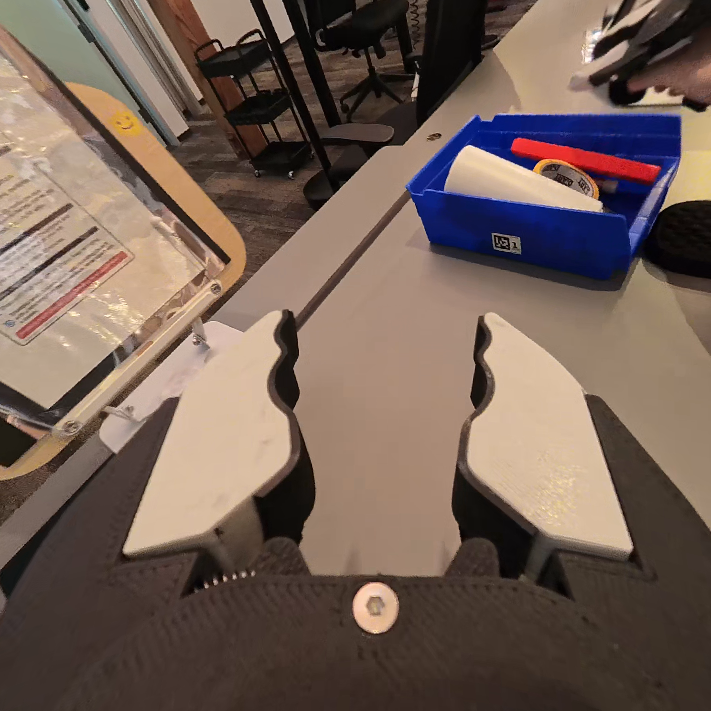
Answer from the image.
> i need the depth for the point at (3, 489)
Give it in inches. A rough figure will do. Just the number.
66
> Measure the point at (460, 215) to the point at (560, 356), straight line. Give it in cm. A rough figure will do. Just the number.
23
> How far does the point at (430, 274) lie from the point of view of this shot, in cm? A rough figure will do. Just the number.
55
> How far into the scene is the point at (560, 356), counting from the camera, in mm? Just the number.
409
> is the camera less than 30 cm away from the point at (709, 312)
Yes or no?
No
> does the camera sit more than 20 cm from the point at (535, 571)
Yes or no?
No
